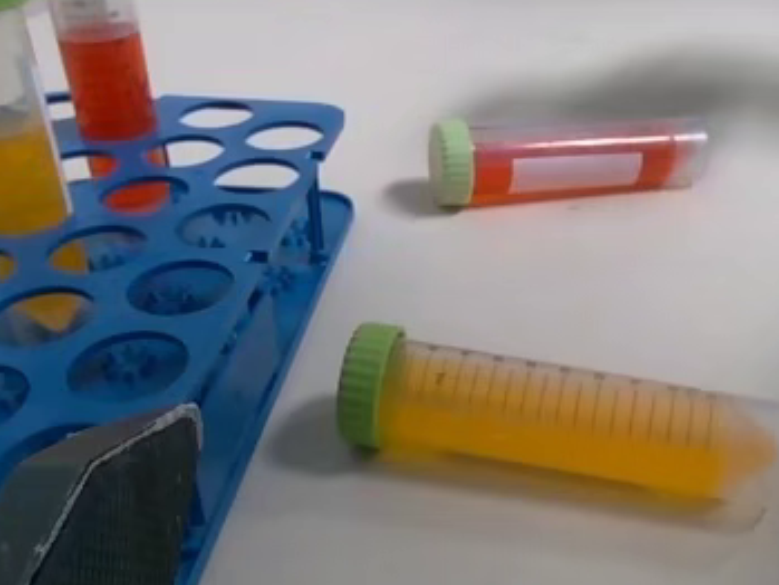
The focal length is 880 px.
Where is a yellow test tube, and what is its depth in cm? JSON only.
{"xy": [675, 443], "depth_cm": 21.4}
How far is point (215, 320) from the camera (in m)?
0.219
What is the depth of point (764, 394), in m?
0.263
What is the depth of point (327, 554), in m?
0.219
